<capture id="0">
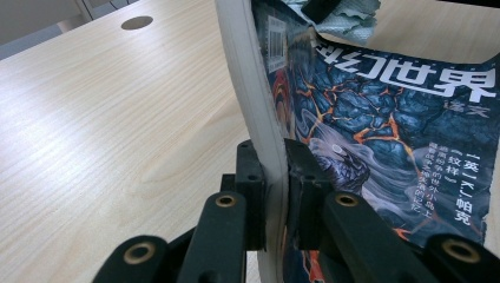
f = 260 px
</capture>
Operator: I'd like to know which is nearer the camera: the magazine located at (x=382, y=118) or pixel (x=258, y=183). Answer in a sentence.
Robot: Measured from the camera, the closer of the magazine located at (x=382, y=118) and pixel (x=258, y=183) is pixel (x=258, y=183).
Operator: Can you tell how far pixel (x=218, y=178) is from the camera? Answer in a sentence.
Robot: The depth of pixel (x=218, y=178) is 0.186 metres.
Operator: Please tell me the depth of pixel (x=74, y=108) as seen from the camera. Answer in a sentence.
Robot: The scene depth at pixel (x=74, y=108) is 0.260 metres.
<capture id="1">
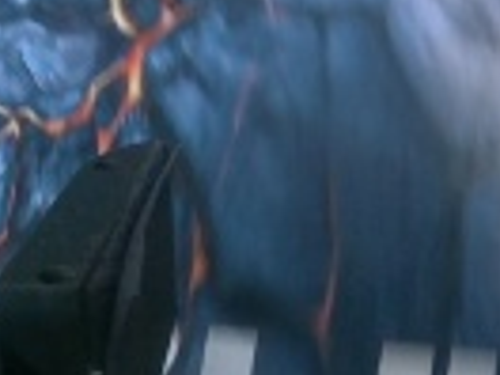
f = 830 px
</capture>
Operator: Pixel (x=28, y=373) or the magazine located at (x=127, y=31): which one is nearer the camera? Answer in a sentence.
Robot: When pixel (x=28, y=373) and the magazine located at (x=127, y=31) are compared by distance to the camera, the closer is pixel (x=28, y=373).
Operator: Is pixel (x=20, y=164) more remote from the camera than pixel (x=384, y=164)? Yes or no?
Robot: Yes.
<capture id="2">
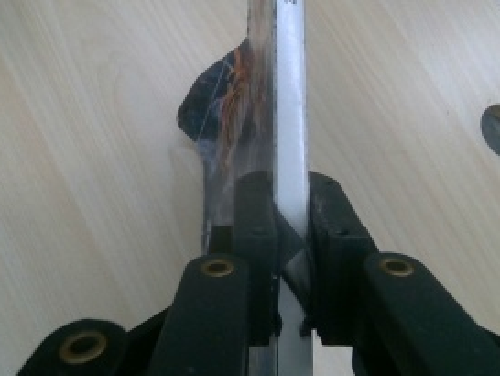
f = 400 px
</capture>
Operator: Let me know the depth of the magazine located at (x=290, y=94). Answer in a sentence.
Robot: The magazine located at (x=290, y=94) sits 0.093 metres from the camera.
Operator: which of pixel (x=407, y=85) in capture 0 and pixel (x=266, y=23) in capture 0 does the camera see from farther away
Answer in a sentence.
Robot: Seen from the camera, of pixel (x=407, y=85) in capture 0 and pixel (x=266, y=23) in capture 0 the further one is pixel (x=407, y=85) in capture 0.
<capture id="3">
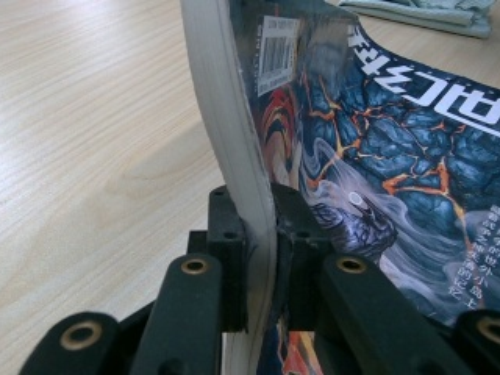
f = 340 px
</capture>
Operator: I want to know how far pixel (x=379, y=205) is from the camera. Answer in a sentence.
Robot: The image puts pixel (x=379, y=205) at a depth of 0.180 metres.
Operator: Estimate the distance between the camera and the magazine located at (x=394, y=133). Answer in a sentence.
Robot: The z-distance from the camera to the magazine located at (x=394, y=133) is 0.214 metres.
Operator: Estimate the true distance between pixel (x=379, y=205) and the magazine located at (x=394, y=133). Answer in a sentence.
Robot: The 3D distance between pixel (x=379, y=205) and the magazine located at (x=394, y=133) comes to 0.058 metres.
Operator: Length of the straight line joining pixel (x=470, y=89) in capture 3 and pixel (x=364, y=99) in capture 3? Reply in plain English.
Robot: Straight-line distance, pixel (x=470, y=89) in capture 3 to pixel (x=364, y=99) in capture 3: 0.079 metres.
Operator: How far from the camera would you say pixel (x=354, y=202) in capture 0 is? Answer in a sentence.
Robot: From where the picture was taken, pixel (x=354, y=202) in capture 0 is about 0.069 metres away.
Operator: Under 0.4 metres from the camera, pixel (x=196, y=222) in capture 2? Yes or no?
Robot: Yes.
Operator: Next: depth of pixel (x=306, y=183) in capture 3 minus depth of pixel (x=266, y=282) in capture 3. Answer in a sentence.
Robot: Along the optical axis, pixel (x=306, y=183) in capture 3 is offset behind pixel (x=266, y=282) in capture 3 by 0.099 metres.
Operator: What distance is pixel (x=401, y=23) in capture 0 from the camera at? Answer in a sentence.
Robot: Pixel (x=401, y=23) in capture 0 sits 0.328 metres from the camera.
